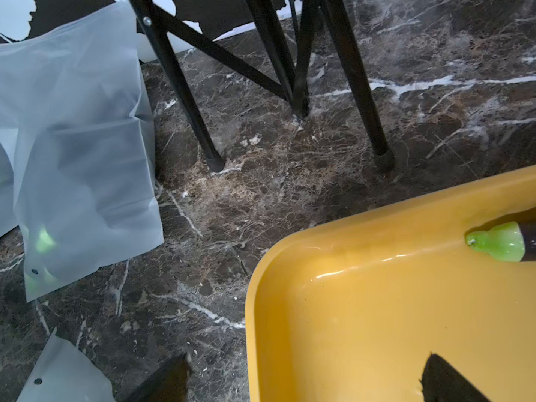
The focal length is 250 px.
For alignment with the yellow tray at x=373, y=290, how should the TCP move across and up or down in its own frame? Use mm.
Shift 65 mm right and 65 mm down.
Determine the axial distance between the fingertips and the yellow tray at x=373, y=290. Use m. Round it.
Approximately 0.12 m.
